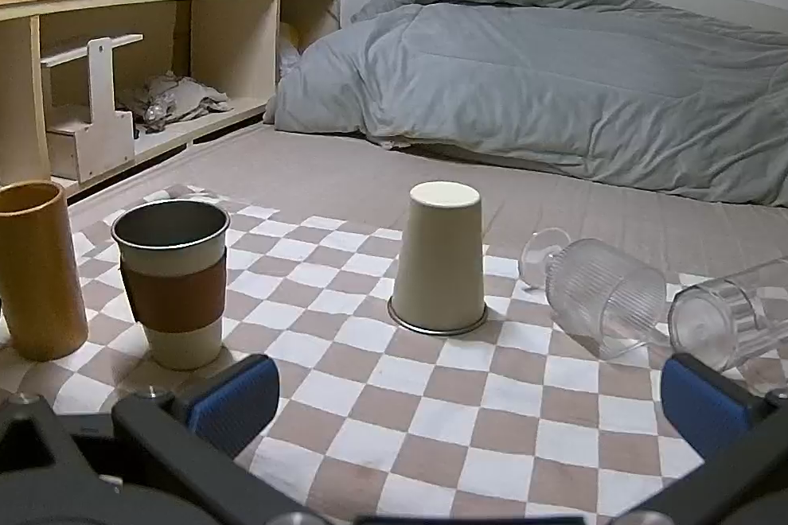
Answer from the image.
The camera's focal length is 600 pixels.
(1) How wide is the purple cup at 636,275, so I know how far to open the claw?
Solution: I can't find the purple cup in this picture.
(2) Would you mind estimating how wide the cream cup at 442,257 is?
Solution: Something like 66 mm.
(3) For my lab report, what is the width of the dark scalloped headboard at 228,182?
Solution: This photo doesn't show any dark scalloped headboard.
(4) Along the viewing direction, how far away is the checkered cloth at 502,424?
Solution: 368 mm, roughly.
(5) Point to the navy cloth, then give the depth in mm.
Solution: I don't see a navy cloth.
